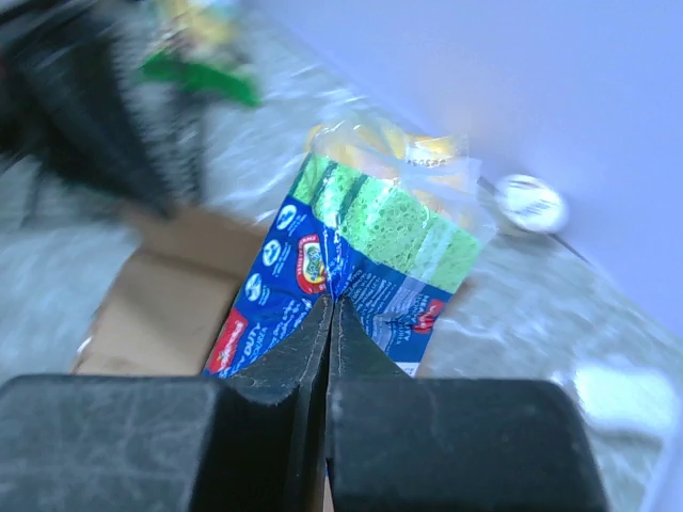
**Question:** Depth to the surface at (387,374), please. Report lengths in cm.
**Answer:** The camera is separated from the surface at (387,374) by 8.1 cm.

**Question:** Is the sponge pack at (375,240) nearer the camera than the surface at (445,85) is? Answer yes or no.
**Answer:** yes

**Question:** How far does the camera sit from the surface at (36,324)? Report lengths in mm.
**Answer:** Measured from the camera, the surface at (36,324) is 487 mm away.

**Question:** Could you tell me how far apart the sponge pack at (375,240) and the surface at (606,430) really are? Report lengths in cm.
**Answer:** As the crow flies, the sponge pack at (375,240) to the surface at (606,430) is 55.4 cm.

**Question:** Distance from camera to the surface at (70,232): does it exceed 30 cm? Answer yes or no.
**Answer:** yes

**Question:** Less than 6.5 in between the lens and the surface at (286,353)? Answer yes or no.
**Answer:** yes

